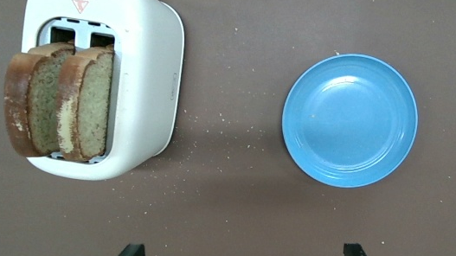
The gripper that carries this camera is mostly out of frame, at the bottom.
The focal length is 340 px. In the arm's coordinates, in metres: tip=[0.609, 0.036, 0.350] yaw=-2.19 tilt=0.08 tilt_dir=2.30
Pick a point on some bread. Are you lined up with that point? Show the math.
Bread: pixel (32, 73)
Spot straight below the gripper: (264, 126)
Error right in the image ≈ -0.191 m
Error up in the image ≈ 0.089 m
Image right, in the arm's axes = (cos(yaw), sin(yaw)) = (cos(-2.19), sin(-2.19)) = (-0.580, -0.814)
Image up, in the arm's axes = (-sin(yaw), cos(yaw)) = (0.814, -0.580)
Move = error right × image right + error up × image up = -0.191 × (-0.580, -0.814) + 0.089 × (0.814, -0.580) = (0.183, 0.104) m
Target = tip + move = (0.609, 0.036) + (0.183, 0.104) = (0.792, 0.140) m
Distance to move = √(0.183² + 0.104²) = 0.210 m
Lined up (within 0.02 m)? 0.210 ≥ 0.02, so no
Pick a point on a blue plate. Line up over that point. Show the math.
Blue plate: pixel (351, 111)
Spot straight below the gripper: (264, 126)
Error right in the image ≈ 0.133 m
Error up in the image ≈ 0.021 m
Image right, in the arm's axes = (cos(yaw), sin(yaw)) = (cos(-2.19), sin(-2.19)) = (-0.580, -0.814)
Image up, in the arm's axes = (-sin(yaw), cos(yaw)) = (0.814, -0.580)
Move = error right × image right + error up × image up = 0.133 × (-0.580, -0.814) + 0.021 × (0.814, -0.580) = (-0.060, -0.120) m
Target = tip + move = (0.609, 0.036) + (-0.060, -0.120) = (0.549, -0.084) m
Distance to move = √((-0.060)² + (-0.120)²) = 0.134 m
Lined up before the move (within 0.02 m)? 0.134 ≥ 0.02, so no
